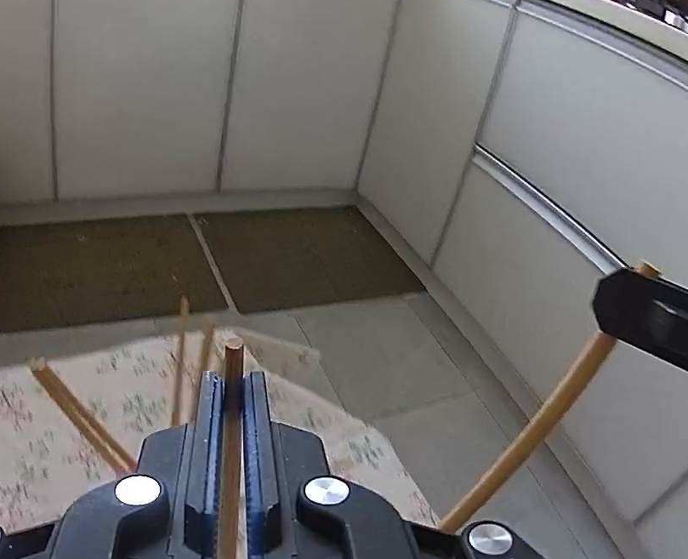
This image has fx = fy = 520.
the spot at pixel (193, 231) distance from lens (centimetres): 127.4
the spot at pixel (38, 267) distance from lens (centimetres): 102.3
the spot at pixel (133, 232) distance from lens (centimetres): 121.1
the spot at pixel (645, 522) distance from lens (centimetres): 72.3
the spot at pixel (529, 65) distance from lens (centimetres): 88.5
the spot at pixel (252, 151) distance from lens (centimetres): 126.9
